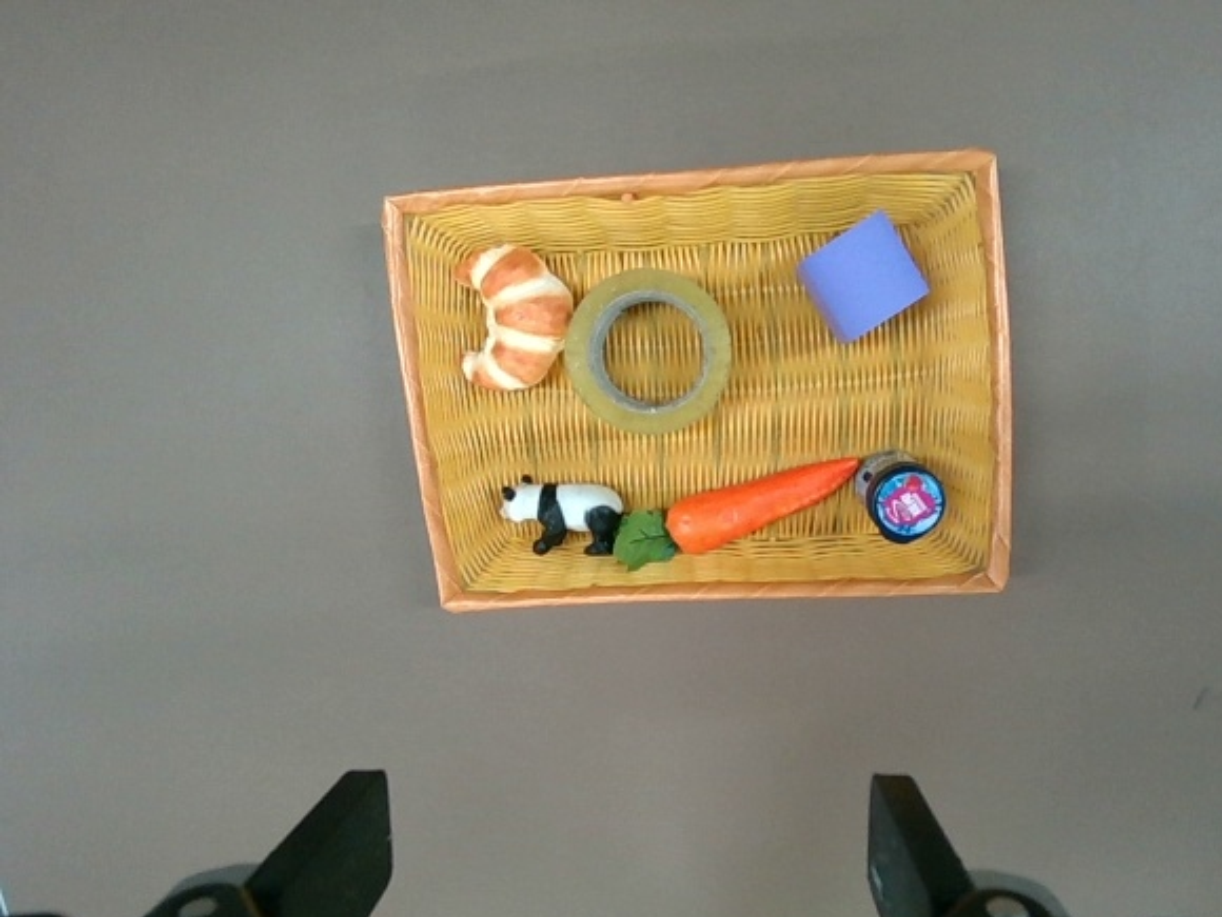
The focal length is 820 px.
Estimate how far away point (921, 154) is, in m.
0.50
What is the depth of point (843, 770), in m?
0.65
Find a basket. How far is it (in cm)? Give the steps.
Location: (919, 388)
Edges: (409, 409), (1008, 368)
Apparent span = √((1008 - 409)² + (409 - 368)²) = 600 px
Physical span ≈ 39.8 cm
Depth = focal length · physical span / apparent span = 820 · 39.8 / 600 = 54.4 cm
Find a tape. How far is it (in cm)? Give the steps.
Location: (639, 285)
Edges: (565, 350), (730, 350)
Apparent span = 730 - 565 = 165 px
Physical span ≈ 11.1 cm
Depth = focal length · physical span / apparent span = 820 · 11.1 / 165 = 55.2 cm
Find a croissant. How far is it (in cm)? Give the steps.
Location: (527, 296)
Edges: (511, 244), (522, 389)
Apparent span = √((522 - 511)² + (389 - 244)²) = 145 px
Physical span ≈ 9.8 cm
Depth = focal length · physical span / apparent span = 820 · 9.8 / 145 = 55.4 cm
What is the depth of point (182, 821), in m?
0.70
